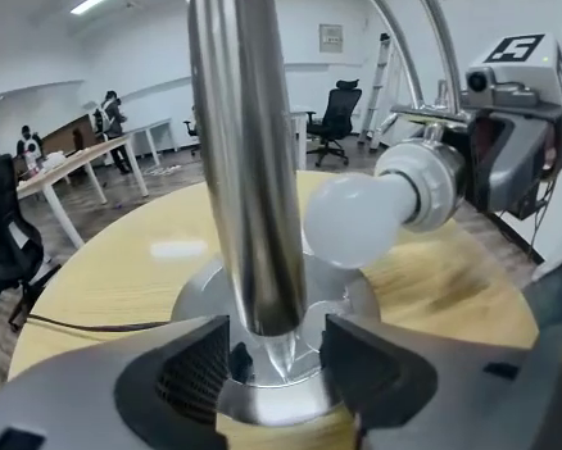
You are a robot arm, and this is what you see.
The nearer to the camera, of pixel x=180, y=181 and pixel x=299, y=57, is pixel x=180, y=181.
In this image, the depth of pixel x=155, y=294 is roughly 18 centimeters.
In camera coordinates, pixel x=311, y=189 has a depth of 35 centimeters.
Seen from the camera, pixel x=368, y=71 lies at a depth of 274 centimeters.
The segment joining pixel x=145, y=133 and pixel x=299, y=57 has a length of 348 centimeters.
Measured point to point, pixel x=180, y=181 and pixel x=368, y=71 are 365 centimeters apart.
